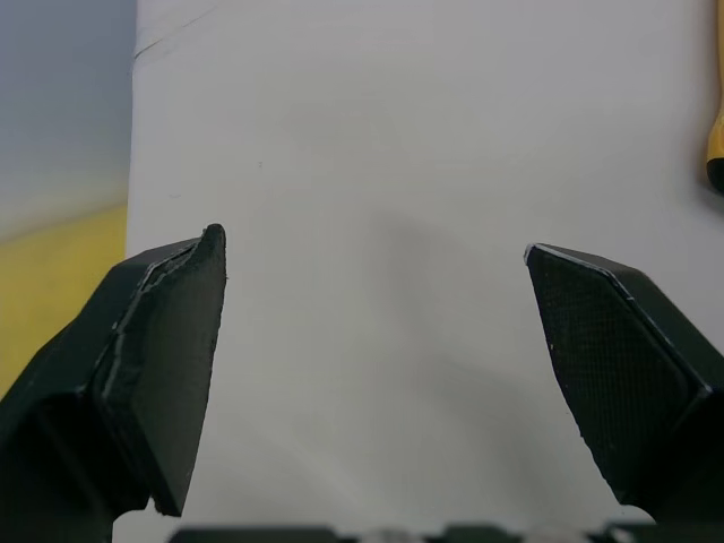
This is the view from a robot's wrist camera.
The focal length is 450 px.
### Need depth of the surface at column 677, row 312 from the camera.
6.4 centimeters.

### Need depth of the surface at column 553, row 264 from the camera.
9.0 centimeters.

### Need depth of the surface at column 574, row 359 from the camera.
8.1 centimeters.

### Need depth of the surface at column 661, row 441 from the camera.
6.1 centimeters.

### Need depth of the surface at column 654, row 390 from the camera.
6.1 centimeters.

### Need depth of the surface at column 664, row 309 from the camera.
6.5 centimeters.

